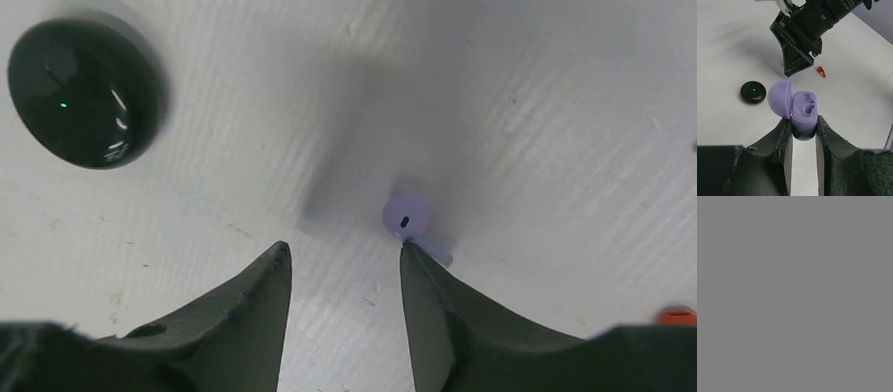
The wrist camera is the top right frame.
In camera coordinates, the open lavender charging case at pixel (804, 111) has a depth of 13 cm.
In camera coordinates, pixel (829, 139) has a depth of 9 cm.
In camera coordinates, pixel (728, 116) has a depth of 29 cm.
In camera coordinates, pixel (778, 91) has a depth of 12 cm.
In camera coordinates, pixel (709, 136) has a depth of 27 cm.
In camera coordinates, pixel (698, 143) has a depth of 26 cm.
